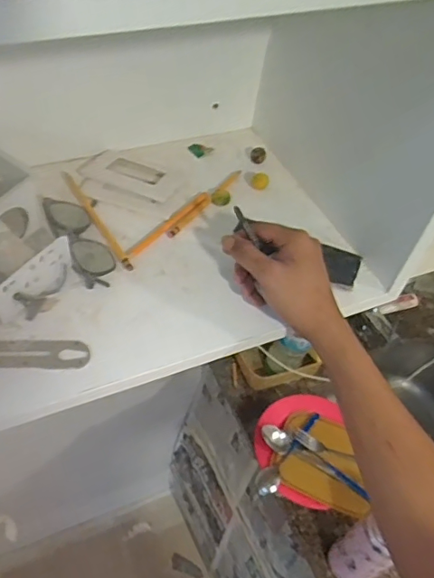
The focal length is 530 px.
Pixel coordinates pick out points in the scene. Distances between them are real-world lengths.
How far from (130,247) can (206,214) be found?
104 millimetres

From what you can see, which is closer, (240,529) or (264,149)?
(264,149)

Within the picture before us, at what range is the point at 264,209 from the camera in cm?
66.0

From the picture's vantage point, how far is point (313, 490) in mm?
1009

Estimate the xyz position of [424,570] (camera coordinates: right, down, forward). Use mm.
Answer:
(155, 210, 410)

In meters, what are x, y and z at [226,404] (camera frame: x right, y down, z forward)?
(0.021, 0.269, 1.249)

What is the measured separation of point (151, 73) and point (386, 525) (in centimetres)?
58.1

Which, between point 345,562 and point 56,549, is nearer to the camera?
point 345,562

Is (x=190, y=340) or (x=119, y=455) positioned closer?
(x=190, y=340)

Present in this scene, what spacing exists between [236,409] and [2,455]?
95.9 centimetres

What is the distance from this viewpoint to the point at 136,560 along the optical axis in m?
1.82

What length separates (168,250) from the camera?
0.59 metres

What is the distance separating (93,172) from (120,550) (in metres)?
1.58

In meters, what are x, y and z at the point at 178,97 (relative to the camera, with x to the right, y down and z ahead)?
(-0.053, -0.262, 0.713)

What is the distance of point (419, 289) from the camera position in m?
1.49

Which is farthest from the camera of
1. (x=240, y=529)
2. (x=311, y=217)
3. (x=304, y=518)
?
(x=240, y=529)

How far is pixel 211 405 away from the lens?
4.500 feet

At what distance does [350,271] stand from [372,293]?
0.03 m

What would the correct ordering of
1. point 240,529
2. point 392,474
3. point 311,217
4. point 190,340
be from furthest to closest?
point 240,529 > point 311,217 > point 190,340 > point 392,474

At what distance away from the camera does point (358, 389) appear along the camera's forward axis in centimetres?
47.7

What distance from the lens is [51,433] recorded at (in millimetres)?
1805

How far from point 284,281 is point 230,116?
34.0cm

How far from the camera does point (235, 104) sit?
0.73m
